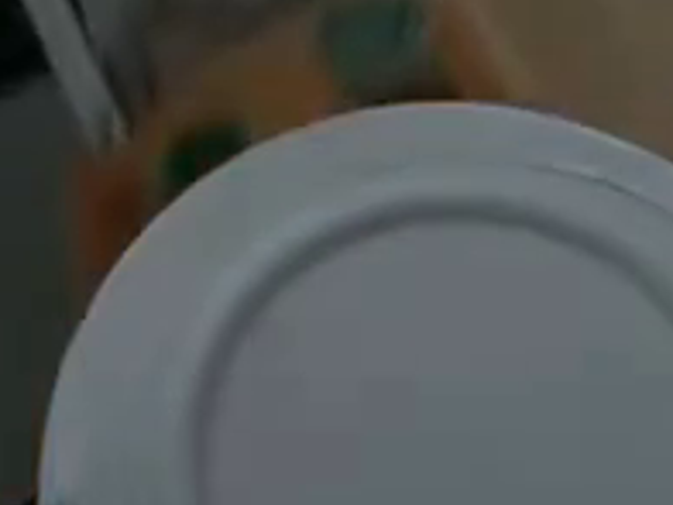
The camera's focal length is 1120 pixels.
**Can you tell how far the spot at (x=252, y=465) is from the camera, in inches?**
approximately 2.4 inches

**3 inches — is the spot at (x=255, y=413) closer than that to the camera? (yes/no)**
yes

**Give me the range from the camera to the spot at (x=657, y=300). Answer in inches.**
approximately 2.4 inches

**Checking: how far is the spot at (x=441, y=462) from my camera right now, in inches?**
approximately 2.3 inches

